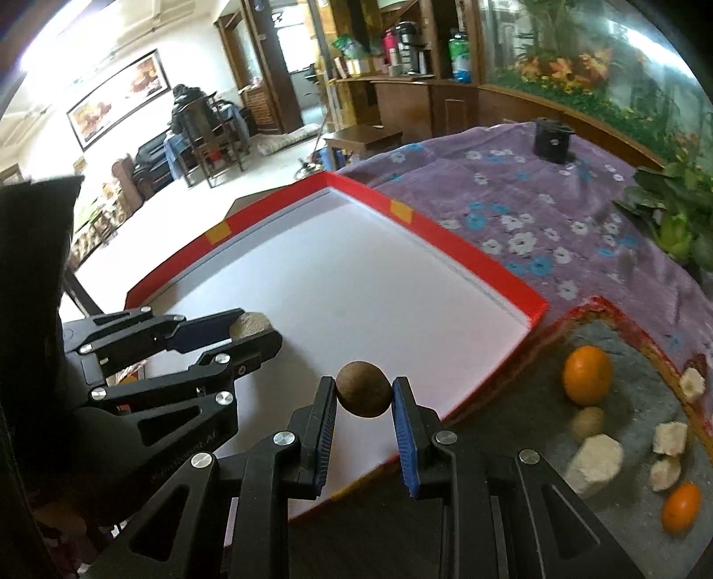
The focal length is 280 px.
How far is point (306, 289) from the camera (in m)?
0.198
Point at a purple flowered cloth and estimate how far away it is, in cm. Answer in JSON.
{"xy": [534, 200], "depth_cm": 23.3}
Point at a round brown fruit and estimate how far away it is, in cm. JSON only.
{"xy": [363, 394], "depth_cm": 10.8}
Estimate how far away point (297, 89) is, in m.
2.890
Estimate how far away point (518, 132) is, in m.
0.340
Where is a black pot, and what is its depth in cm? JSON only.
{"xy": [552, 138], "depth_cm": 26.0}
